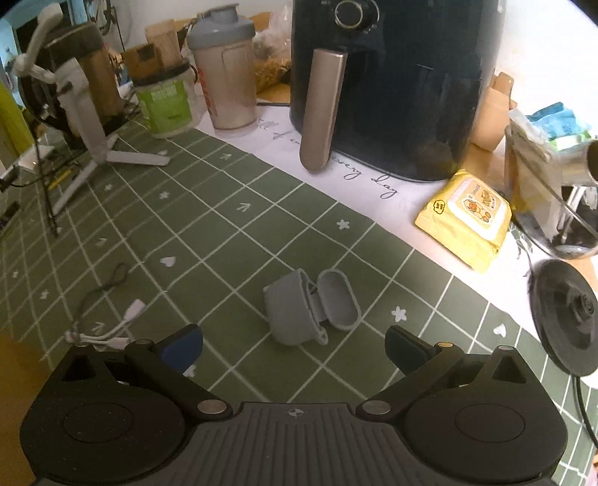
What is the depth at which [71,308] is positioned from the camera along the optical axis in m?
0.221

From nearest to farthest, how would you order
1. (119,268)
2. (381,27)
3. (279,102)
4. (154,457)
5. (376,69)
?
(154,457) → (381,27) → (376,69) → (119,268) → (279,102)

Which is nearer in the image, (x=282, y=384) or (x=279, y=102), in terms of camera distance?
(x=282, y=384)

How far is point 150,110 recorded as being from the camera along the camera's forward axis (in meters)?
0.350

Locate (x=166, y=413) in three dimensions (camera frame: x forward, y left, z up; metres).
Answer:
(0.051, 0.029, -0.034)

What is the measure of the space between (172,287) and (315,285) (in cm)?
12.9

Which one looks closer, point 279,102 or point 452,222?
point 452,222

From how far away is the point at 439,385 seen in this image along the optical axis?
67 mm

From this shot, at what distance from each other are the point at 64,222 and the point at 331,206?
365 millimetres

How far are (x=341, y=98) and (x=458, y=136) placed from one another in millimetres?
140

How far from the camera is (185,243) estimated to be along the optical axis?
0.874ft

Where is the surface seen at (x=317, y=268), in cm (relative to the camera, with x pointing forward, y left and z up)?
(24.9, -2.0, -0.7)

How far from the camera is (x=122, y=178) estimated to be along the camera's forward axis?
0.339 meters

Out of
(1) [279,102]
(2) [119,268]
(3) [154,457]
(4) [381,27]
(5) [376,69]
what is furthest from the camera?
(1) [279,102]

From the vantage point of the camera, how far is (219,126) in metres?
0.371

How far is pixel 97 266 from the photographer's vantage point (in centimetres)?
25.1

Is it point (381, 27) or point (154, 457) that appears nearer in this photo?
point (154, 457)

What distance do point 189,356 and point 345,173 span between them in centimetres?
28.4

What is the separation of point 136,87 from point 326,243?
37.2 centimetres

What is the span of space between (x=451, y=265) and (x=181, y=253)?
268 millimetres

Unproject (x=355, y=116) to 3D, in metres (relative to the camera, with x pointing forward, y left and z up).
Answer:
(0.278, -0.067, 0.159)

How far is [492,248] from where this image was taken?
219 mm

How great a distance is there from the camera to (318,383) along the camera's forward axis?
0.625 feet
